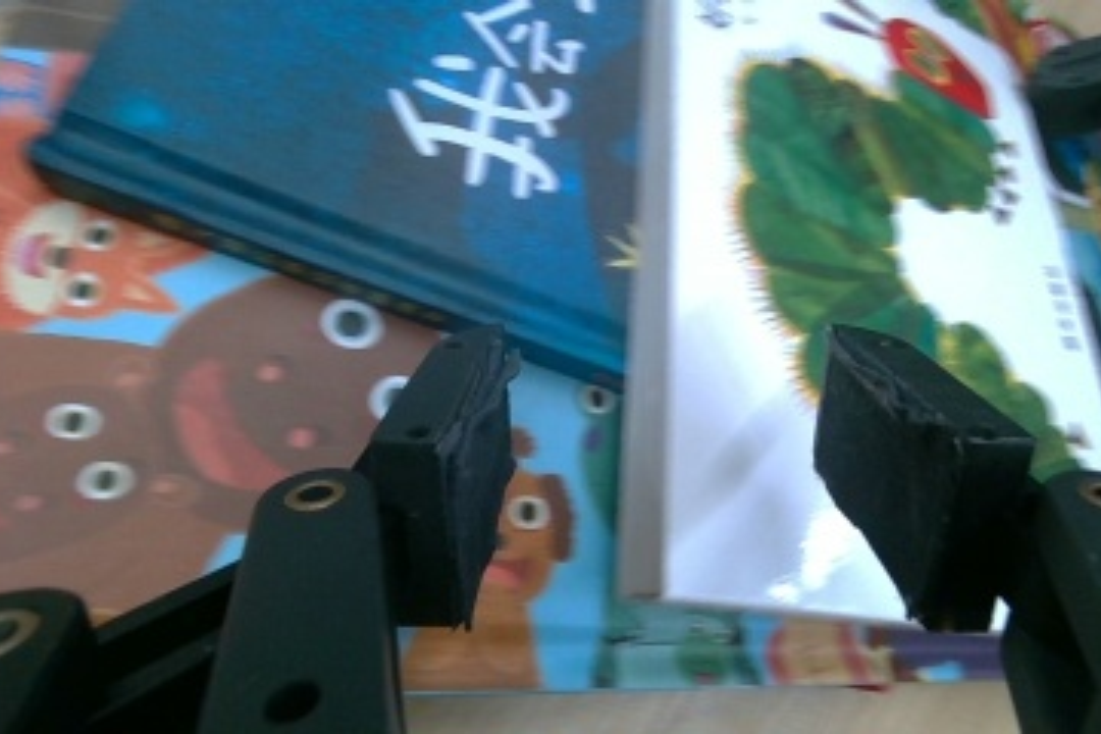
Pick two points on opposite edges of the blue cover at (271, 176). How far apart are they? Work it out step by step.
True size: about 10.1 cm
Opposite edges: (37, 167), (630, 191)
Size in pixels = sqrt((630 - 37)^2 + (191 - 167)^2) = 593 px
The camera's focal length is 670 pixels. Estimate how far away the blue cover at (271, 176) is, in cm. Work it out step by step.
Depth = focal length * true size / size in pixels = 670 * 10.1 / 593 = 11.4 cm
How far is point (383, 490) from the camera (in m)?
0.070
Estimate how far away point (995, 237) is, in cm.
17.4
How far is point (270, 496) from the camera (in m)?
0.067
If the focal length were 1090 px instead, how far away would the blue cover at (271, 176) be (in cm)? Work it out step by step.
Depth = focal length * true size / size in pixels = 1090 * 10.1 / 593 = 18.6 cm
